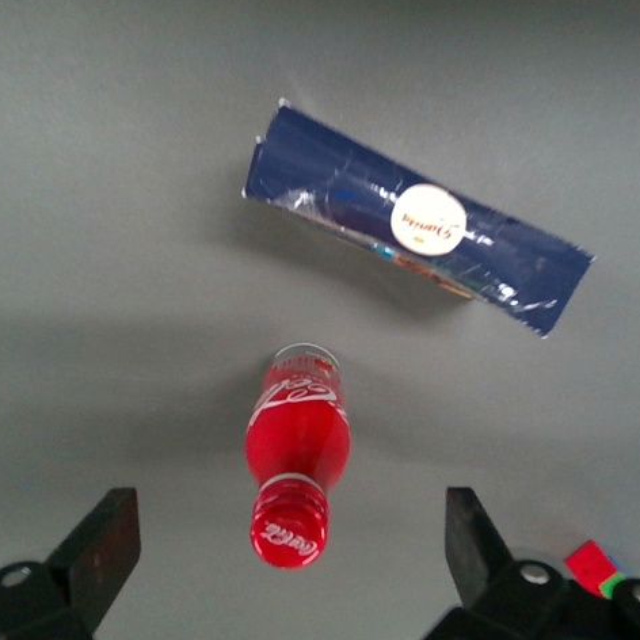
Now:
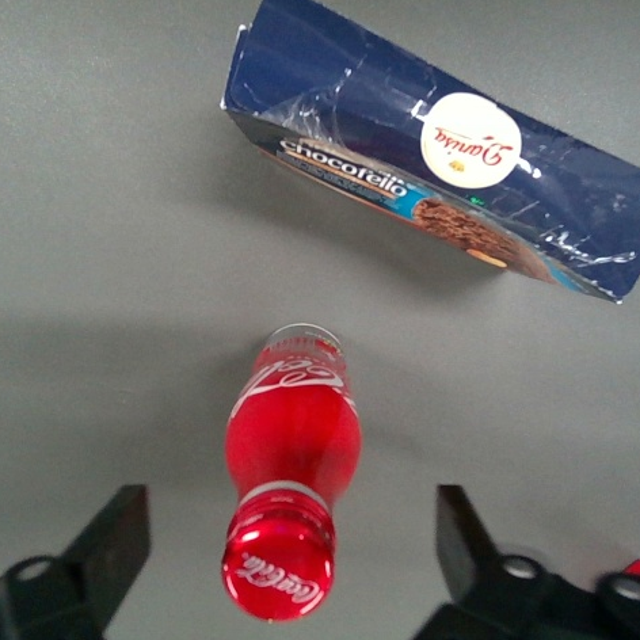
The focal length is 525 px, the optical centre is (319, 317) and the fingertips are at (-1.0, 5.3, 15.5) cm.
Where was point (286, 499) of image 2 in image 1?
[293, 486]
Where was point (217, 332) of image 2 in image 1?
[232, 349]
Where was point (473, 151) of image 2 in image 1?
[430, 228]
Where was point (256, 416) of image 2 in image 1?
[269, 425]
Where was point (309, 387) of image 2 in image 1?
[310, 401]
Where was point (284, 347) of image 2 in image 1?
[289, 366]
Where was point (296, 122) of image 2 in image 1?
[298, 208]
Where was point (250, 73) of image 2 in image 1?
[264, 172]
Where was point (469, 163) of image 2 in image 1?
[427, 237]
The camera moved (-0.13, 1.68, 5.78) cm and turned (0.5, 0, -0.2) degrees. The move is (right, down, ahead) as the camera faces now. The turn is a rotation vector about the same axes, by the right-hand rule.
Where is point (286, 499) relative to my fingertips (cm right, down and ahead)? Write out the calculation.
Same point in image 1: (293, 486)
Lens distortion: small
With the camera's turn undone = (293, 486) rotated by (-0.5, 0, 0.2) degrees = (292, 491)
Parallax in y = 491 - 499 = -8 px, too small to triangulate
Estimated depth ~ 13.5 cm
Right of the camera = (x - centre x) * depth / focal length = (286 - 319) * 13.5 / 525 = -0.8 cm
Down from the camera = (y - centre y) * depth / focal length = (499 - 317) * 13.5 / 525 = 4.7 cm
Offset = (right, down, depth) - fingertips = (-0.8, 4.7, 13.5) - (-1.0, 5.3, 15.5) = (0.2, -0.6, -2.0) cm
If I closed now, would that point be between the fingertips? yes
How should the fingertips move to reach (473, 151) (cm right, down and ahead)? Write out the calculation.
Same point in image 1: (430, 228)
Lens distortion: small
With the camera's turn undone = (430, 228) rotated by (-0.5, 0, 0.2) degrees = (430, 233)
Parallax in y = 233 - 151 = 82 px
Pixels from centre = 233 - 317 = -84 px
Depth = (focal length * move down - pixels from centre * move ahead) / parallax = (525 * 1.68 - (-84) * 5.78) / 82 = (882 - (-485.52)) / 82 = 1367.52 / 82 = 16.7 cm
Right of the camera = (x - centre x) * depth / focal length = (473 - 319) * 16.7 / 525 = 4.9 cm
Down from the camera = (y - centre y) * depth / focal length = (151 - 317) * 16.7 / 525 = -5.3 cm
Offset = (right, down, depth) - fingertips = (4.9, -5.3, 16.7) - (-1.0, 5.3, 15.5) = (5.9, -10.6, 1.2) cm
If I closed now, would that point be between the fingertips? no
